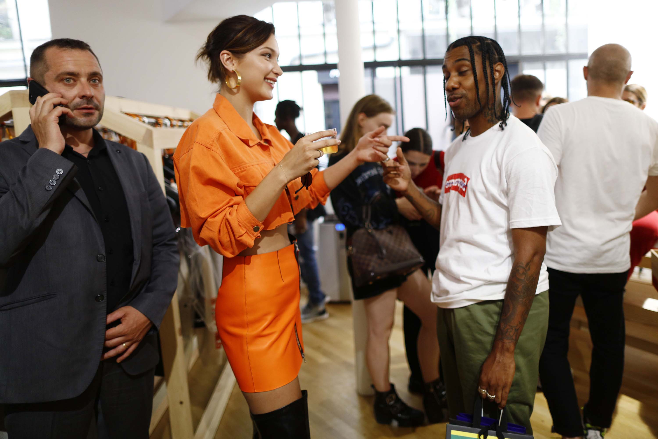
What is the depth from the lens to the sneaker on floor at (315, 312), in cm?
435.5
